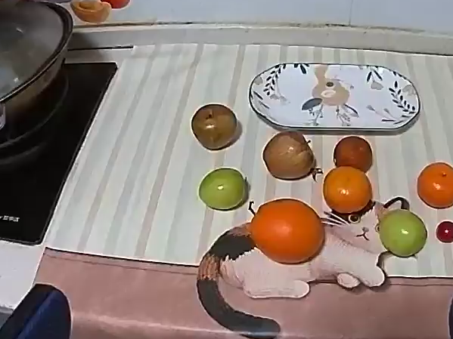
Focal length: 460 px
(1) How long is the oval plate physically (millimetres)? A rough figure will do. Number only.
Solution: 276
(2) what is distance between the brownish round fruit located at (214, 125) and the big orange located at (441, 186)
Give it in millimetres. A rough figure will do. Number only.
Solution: 325
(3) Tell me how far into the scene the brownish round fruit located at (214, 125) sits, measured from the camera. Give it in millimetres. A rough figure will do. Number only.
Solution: 653
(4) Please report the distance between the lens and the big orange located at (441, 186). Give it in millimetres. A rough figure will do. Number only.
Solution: 582
